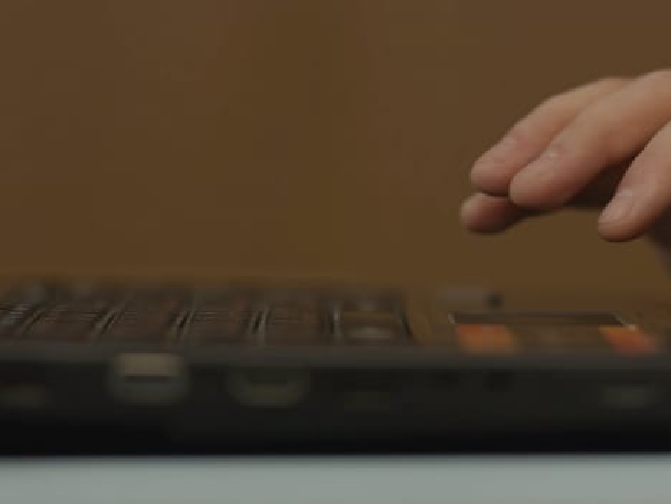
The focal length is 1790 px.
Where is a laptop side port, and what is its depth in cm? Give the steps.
Location: (268, 388)
Endpoints: (226, 386), (308, 388)
Size in pixels = √((308 - 226)² + (388 - 386)²) = 82 px
True size ≈ 1.5 cm
Depth = focal length × true size / size in pixels = 1790 × 1.5 / 82 = 32.7 cm
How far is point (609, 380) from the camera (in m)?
0.33
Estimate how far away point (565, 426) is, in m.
0.34
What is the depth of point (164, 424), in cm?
33.1
